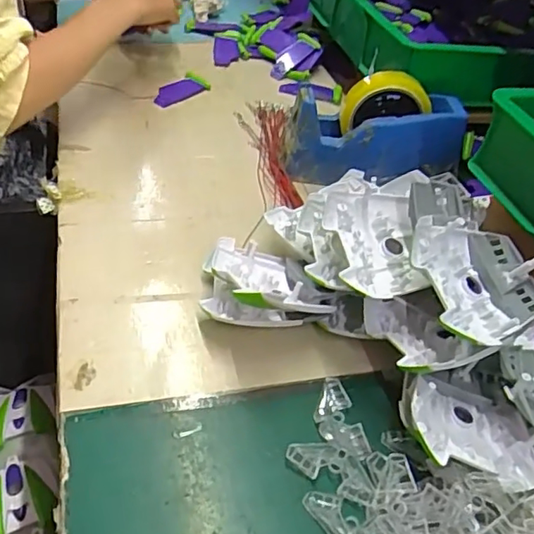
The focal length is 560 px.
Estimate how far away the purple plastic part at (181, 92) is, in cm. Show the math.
Endpoints: (154, 103), (207, 81)
Actual size ≈ 7.8 cm
Size in the image = sqrt((207 - 154)^2 + (103 - 81)^2) = 57 px
Depth = focal length * actual size / size in the image = 560 * 7.8 / 57 = 76.6 cm
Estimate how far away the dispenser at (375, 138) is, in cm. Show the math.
Endpoints: (286, 130), (462, 145)
Actual size ≈ 20.3 cm
Size in the image = sqrt((462 - 286)^2 + (145 - 130)^2) = 177 px
Depth = focal length * actual size / size in the image = 560 * 20.3 / 177 = 64.2 cm
